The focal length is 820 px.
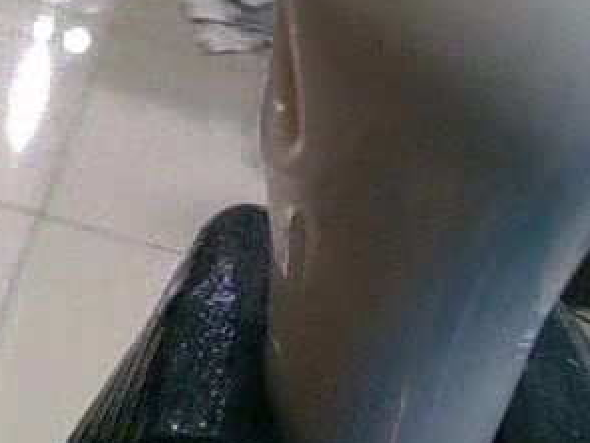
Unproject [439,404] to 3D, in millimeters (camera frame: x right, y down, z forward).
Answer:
(10, 13, 57)

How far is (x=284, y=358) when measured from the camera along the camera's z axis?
2.41 inches

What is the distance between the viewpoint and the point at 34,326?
883mm

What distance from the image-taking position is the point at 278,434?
65mm

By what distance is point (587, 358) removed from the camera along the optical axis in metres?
0.066

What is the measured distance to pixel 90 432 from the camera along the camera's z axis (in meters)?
0.062

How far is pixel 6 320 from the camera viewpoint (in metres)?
0.875

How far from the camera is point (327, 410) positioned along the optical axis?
0.060 metres

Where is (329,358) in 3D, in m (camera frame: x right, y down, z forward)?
(0.002, 0.010, 0.057)

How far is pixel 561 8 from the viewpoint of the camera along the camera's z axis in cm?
5.0

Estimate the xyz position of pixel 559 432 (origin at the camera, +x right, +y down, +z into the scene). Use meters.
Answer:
(0.019, 0.015, 0.060)

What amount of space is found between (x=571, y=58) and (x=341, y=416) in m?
0.029

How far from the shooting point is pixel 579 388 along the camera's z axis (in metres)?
0.062
